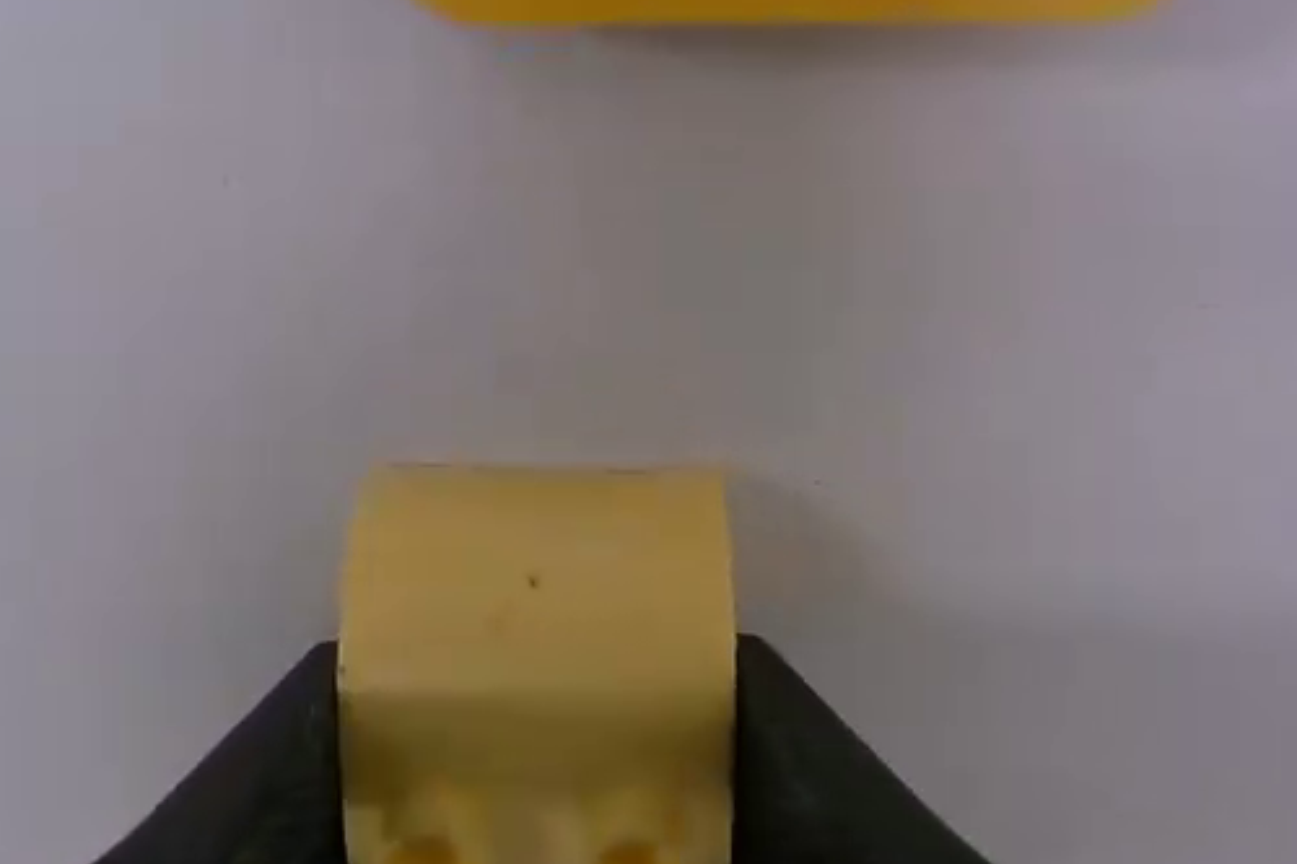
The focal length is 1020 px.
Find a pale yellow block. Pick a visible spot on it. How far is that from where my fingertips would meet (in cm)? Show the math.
Where the fingertips would meet: at (545, 696), depth ≈ 9.5 cm
Pale yellow block: at (538, 636), depth ≈ 8.0 cm
Forward = object depth - fingertip depth = 8.0 - 9.5 = -1.5 cm
Right of the fingertips ≈ -0.1 cm
Down from the fingertips ≈ -1.0 cm
Straight-line distance = √(forward² + right² + down²) = √((-1.5)² + (-0.1)² + (-1.0)²) = 1.8 cm
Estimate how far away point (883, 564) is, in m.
0.095
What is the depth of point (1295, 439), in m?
0.089
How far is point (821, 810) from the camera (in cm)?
6.3
